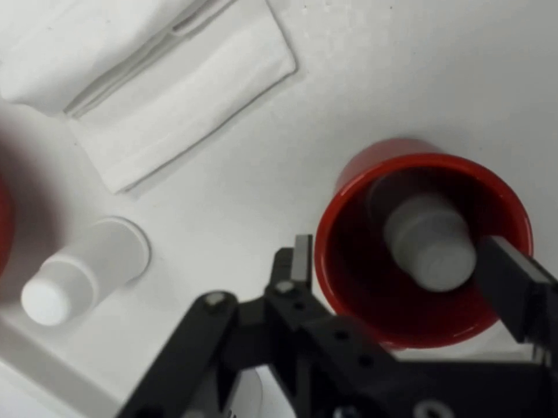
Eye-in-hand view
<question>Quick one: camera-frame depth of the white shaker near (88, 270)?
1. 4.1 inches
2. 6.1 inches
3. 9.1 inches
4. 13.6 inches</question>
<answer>3</answer>
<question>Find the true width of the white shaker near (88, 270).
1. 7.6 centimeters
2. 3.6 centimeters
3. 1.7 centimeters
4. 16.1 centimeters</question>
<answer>2</answer>
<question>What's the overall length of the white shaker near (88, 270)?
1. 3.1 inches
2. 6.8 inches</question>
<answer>1</answer>
